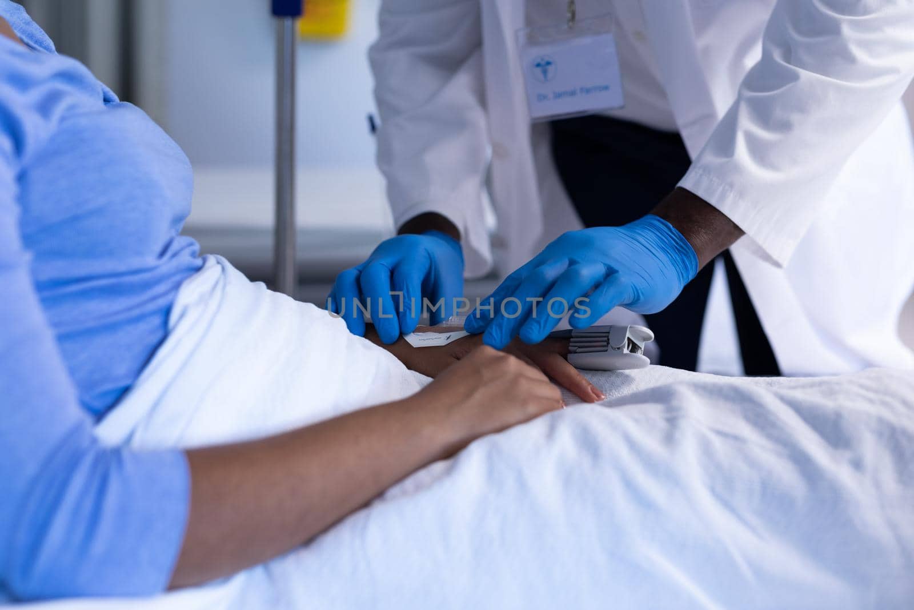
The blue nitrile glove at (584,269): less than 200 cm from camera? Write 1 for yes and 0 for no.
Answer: 1
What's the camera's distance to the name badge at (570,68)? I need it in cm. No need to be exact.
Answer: I'd say 121 cm.
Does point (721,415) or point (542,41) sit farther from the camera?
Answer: Point (542,41) is farther.
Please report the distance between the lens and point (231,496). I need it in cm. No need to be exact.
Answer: I'd estimate 67 cm.
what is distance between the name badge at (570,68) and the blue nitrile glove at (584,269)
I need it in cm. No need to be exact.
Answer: Somewhere around 34 cm.
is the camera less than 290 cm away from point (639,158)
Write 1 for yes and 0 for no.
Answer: 1
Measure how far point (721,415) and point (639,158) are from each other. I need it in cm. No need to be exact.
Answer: It's about 59 cm.
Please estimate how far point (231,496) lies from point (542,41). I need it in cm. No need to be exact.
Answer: Roughly 71 cm in a straight line.
